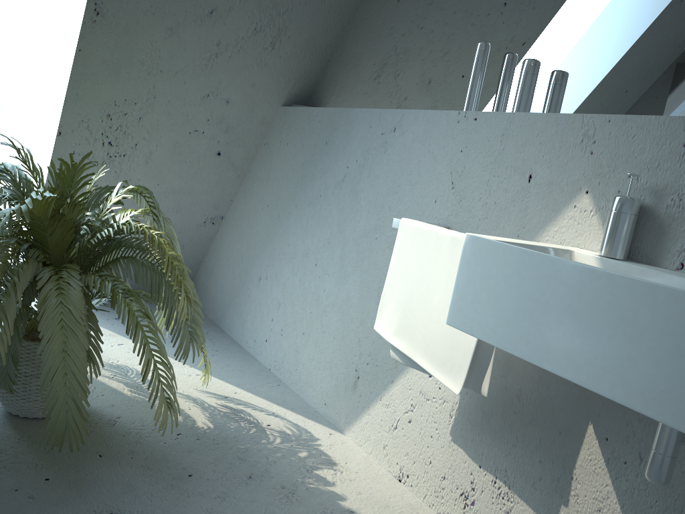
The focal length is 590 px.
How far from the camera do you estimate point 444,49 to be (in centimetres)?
213

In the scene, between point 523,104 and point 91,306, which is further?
point 91,306

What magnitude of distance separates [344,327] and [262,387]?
1.72 feet

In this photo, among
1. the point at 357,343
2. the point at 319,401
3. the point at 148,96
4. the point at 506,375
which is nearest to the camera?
the point at 506,375

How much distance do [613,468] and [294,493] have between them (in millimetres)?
908

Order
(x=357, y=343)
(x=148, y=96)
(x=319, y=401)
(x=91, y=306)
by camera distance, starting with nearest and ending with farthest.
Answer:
(x=91, y=306) < (x=357, y=343) < (x=319, y=401) < (x=148, y=96)

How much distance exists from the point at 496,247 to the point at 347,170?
4.14 ft

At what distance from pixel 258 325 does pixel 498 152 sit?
5.29 ft

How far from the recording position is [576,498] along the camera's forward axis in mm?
1442

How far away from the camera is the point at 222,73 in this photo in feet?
8.71

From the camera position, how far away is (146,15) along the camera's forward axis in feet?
7.69

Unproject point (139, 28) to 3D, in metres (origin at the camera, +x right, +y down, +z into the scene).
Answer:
(-0.81, -0.91, 2.38)

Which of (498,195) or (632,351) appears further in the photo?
(498,195)

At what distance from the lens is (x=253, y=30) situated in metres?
2.54

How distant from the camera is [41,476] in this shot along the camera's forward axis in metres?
1.64

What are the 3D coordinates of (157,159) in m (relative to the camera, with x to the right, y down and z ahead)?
(-0.91, -0.48, 2.90)

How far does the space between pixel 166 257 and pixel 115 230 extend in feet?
0.73

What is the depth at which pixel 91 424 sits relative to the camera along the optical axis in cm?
197

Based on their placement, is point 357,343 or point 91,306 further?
point 357,343

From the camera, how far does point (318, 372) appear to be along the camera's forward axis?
8.00 ft

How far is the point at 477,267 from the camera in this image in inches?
48.3

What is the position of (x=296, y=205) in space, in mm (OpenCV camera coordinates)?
(-208, -232, 2695)

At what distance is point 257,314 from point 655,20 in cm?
208
